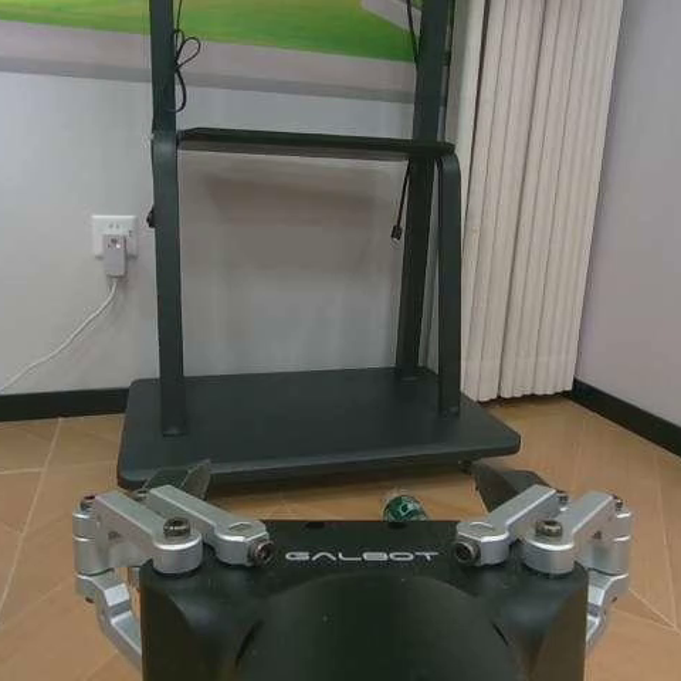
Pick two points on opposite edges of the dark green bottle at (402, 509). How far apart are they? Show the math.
Physical size ≈ 5.8 cm
Opposite edges: (383, 509), (423, 509)
Size in pixels = 423 - 383 = 40 px
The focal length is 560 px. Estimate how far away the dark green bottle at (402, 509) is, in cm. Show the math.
Depth = focal length * physical size / size in pixels = 560 * 5.8 / 40 = 81.2 cm
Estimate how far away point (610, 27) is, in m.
1.166
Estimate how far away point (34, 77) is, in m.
1.021
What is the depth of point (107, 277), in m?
1.154
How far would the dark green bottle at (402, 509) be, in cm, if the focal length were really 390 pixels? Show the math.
Depth = focal length * physical size / size in pixels = 390 * 5.8 / 40 = 56.5 cm
